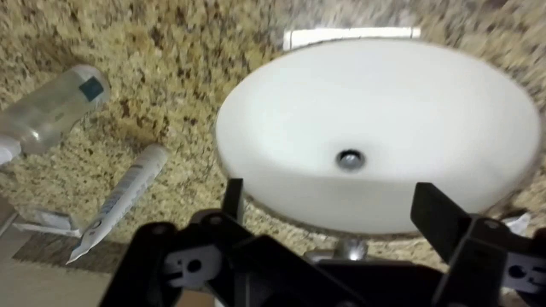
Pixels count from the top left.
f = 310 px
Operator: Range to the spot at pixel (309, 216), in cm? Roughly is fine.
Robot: 54 centimeters
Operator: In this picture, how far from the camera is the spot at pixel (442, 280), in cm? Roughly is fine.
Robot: 8 centimeters
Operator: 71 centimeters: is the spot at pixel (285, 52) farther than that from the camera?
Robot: nope
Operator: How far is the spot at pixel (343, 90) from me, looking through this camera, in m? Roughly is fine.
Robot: 0.37 meters
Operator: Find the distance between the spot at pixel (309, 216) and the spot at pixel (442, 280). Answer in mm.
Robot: 466 millimeters
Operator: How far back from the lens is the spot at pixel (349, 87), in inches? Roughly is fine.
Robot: 14 inches
